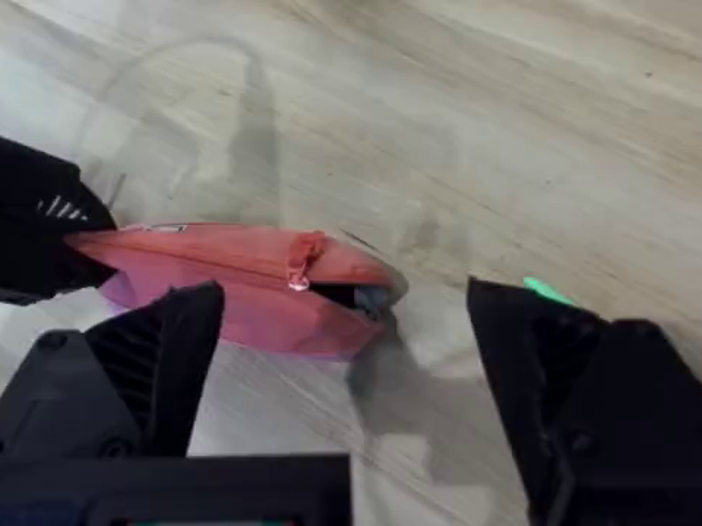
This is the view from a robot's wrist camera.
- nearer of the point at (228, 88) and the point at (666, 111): point at (666, 111)
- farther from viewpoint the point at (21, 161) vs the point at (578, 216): point at (578, 216)
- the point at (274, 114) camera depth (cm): 43.1
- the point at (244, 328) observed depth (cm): 34.5
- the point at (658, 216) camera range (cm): 35.1
